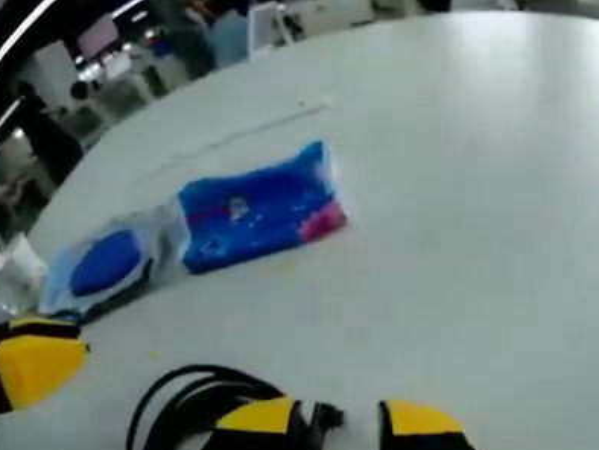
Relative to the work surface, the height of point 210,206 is 25 mm.
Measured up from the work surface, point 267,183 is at 24 mm.
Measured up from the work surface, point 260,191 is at 21 mm.
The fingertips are 25 mm off the work surface.
